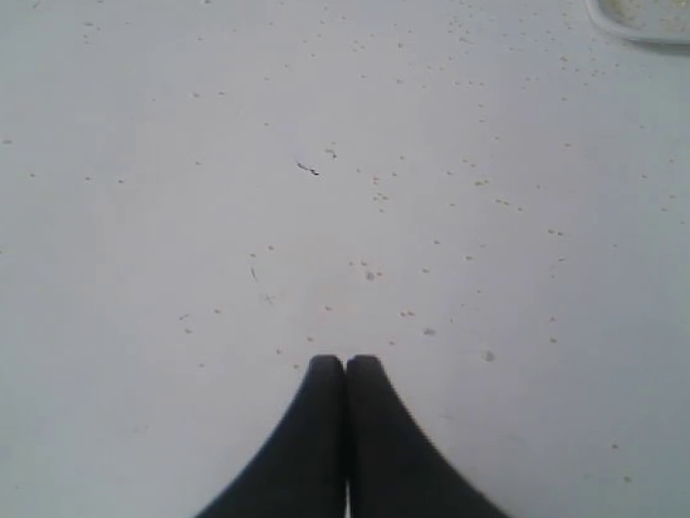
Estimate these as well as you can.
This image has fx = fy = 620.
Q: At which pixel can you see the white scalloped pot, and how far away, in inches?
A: No white scalloped pot visible.
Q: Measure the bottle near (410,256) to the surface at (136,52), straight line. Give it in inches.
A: Not in frame.
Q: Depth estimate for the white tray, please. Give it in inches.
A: About 14.6 in.
